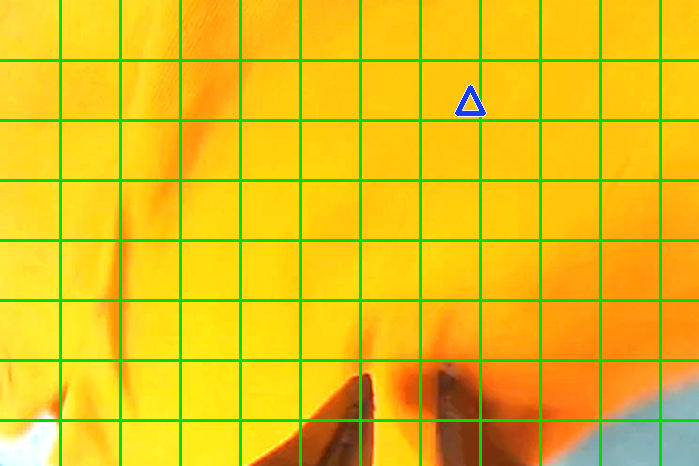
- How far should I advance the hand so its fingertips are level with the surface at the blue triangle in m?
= 0.019
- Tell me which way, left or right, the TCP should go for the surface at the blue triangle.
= right
